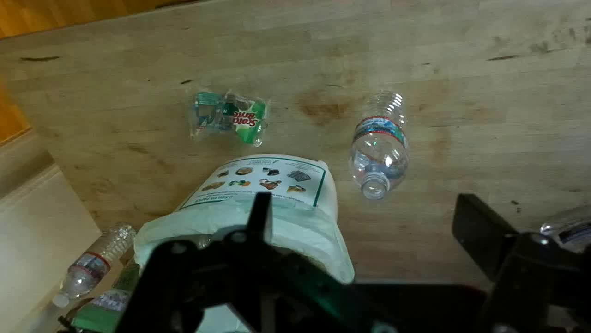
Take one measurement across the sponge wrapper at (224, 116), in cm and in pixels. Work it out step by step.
Actual size ≈ 12.2 cm
Opposite edges: (191, 112), (265, 122)
Size in the image = √((265 − 191)² + (122 − 112)²) = 75 px
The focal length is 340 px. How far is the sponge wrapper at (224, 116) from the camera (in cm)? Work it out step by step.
Distance = focal length × actual size ÷ size in the image = 340 × 12.2 ÷ 75 = 55.3 cm
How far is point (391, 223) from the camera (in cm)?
59.8
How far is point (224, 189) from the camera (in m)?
0.480
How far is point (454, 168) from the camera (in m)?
0.510
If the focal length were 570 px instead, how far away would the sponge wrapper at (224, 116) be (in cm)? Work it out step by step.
Distance = focal length × actual size ÷ size in the image = 570 × 12.2 ÷ 75 = 92.7 cm
